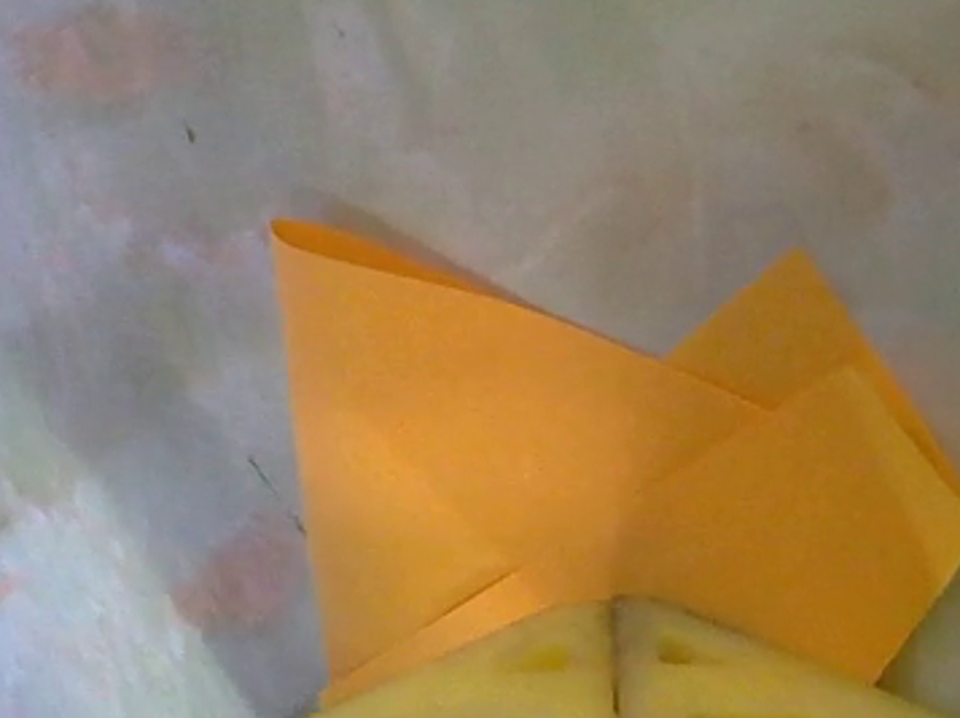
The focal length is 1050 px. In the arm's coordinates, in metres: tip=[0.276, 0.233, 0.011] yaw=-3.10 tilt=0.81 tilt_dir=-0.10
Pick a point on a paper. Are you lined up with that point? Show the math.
Paper: pixel (509, 466)
Where the gripper would land if lowered vertically: (636, 637)
Gap right in the image ≈ -0.016 m
Gap up in the image ≈ 0.012 m
Image right, in the arm's axes = (cos(yaw), sin(yaw)) = (cos(-3.10), sin(-3.10)) = (-0.999, -0.042)
Image up, in the arm's axes = (-sin(yaw), cos(yaw)) = (0.042, -0.999)
Move = gap right · image right + gap up · image up = -0.016 · (-0.999, -0.042) + 0.012 · (0.042, -0.999) = (0.016, -0.011) m
Goal = tip + move = (0.276, 0.233) + (0.016, -0.011) = (0.292, 0.222) m
Length of the move = √(0.016² + (-0.011)²) = 0.019 m
Lined up (within 0.02 m)? 0.019 < 0.02, so yes
